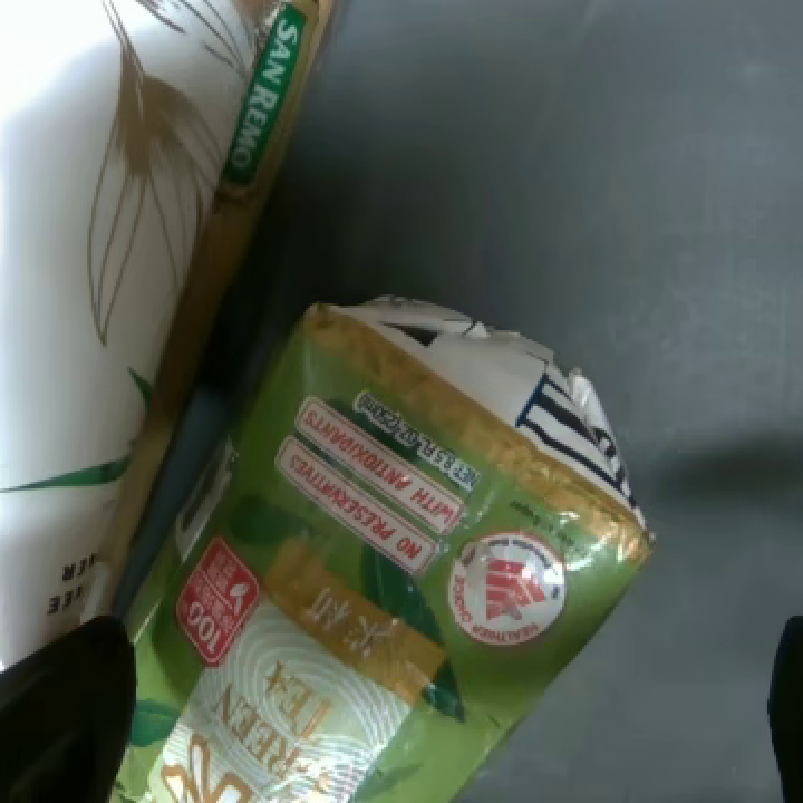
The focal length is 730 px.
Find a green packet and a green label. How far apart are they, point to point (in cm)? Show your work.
Green packet: pixel (409, 547), depth ≈ 9.2 cm
Green label: pixel (266, 97), depth ≈ 11.0 cm
Gap across the image ≈ 6.9 cm
Depth gap = 11.0 - 9.2 = 1.8 cm
Distance = sqrt(gap across the image^2 + depth gap^2) = sqrt(6.9^2 + 1.8^2) = 7.1 cm
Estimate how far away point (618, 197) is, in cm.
12.0
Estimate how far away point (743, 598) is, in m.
0.124
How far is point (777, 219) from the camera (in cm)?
11.6
